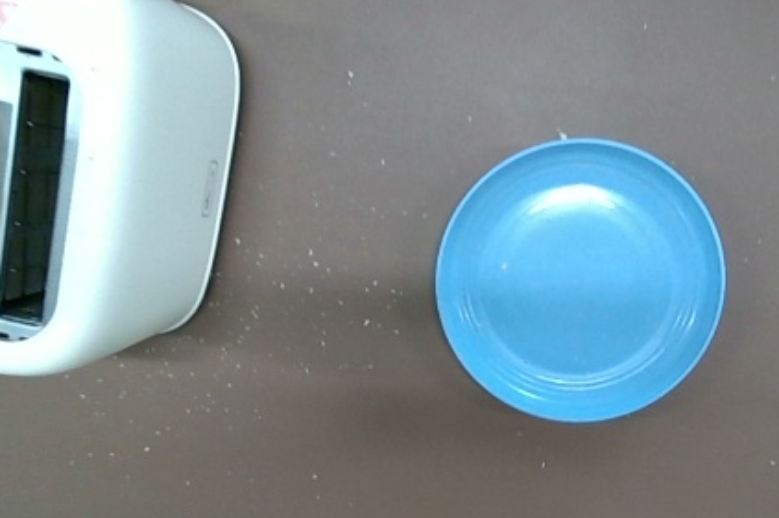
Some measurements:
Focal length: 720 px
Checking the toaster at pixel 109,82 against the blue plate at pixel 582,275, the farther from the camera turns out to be the blue plate.
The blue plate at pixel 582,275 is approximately 19.9cm in width.
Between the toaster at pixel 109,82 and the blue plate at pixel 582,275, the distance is 32.1cm.
